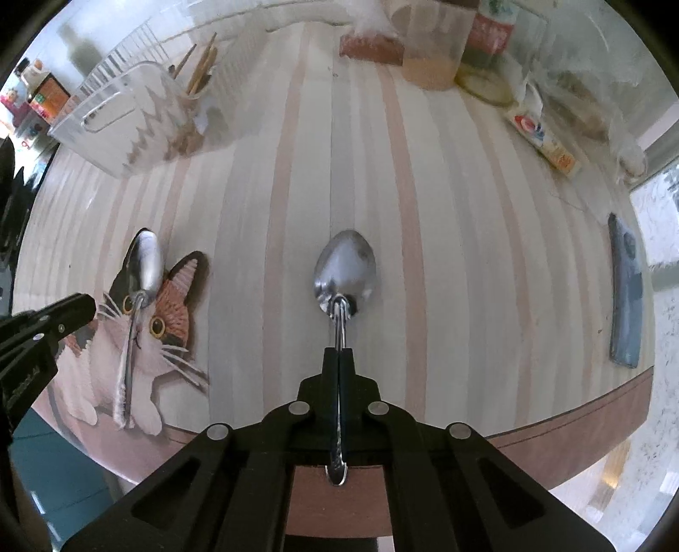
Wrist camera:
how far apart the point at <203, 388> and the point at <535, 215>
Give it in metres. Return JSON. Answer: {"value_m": 0.259}
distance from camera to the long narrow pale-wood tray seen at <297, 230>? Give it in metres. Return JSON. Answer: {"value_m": null}
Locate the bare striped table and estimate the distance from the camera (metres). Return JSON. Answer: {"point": [467, 263], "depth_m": 0.146}
